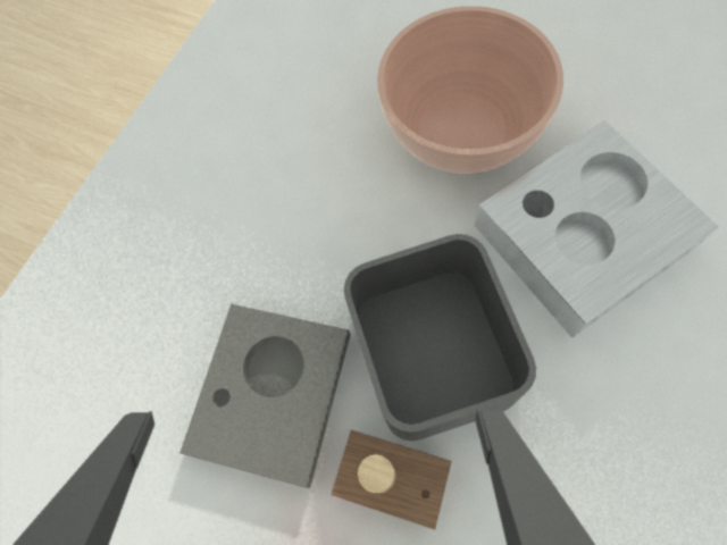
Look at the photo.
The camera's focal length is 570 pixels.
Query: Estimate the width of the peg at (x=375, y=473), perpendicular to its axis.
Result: Around 0.022 m.
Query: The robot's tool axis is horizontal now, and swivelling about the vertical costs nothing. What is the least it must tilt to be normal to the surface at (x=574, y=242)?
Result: Around 90 degrees.
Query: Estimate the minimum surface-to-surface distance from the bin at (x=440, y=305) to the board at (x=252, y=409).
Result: Around 0.005 m.
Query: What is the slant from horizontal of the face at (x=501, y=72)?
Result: Around 61 degrees.
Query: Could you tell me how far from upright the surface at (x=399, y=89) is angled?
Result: Around 23 degrees.
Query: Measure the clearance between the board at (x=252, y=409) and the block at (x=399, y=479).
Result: Around 0.018 m.
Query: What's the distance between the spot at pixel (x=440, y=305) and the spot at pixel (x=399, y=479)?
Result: Around 0.129 m.
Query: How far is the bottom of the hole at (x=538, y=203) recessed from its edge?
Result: Around 0.035 m.
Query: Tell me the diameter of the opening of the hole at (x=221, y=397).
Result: Around 0.013 m.
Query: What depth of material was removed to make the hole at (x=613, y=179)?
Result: Around 0.012 m.
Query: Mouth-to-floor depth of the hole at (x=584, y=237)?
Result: Around 0.014 m.
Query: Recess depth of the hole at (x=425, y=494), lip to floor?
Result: Around 0.004 m.
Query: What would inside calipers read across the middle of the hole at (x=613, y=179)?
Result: Around 0.048 m.
